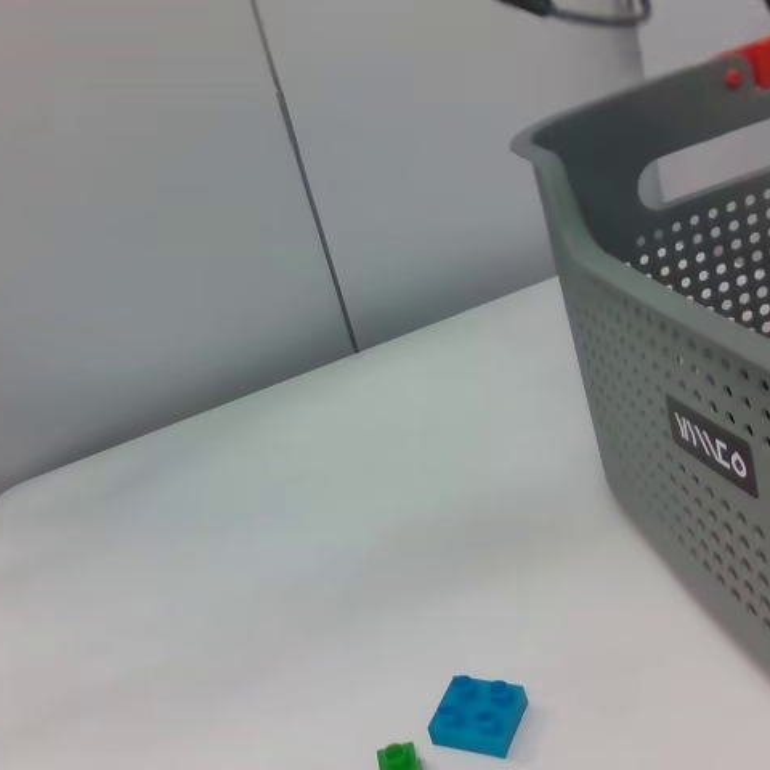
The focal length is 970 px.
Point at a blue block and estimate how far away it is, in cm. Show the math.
Location: (478, 714)
Endpoints: (439, 707), (519, 723)
Size in pixels = sqrt((519 - 439)**2 + (723 - 707)**2) = 82 px
Physical size ~ 3.3 cm
Depth = focal length * physical size / size in pixels = 970 * 3.3 / 82 = 39.0 cm
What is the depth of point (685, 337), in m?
0.337
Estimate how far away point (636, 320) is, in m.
0.381
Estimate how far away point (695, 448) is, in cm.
36.5
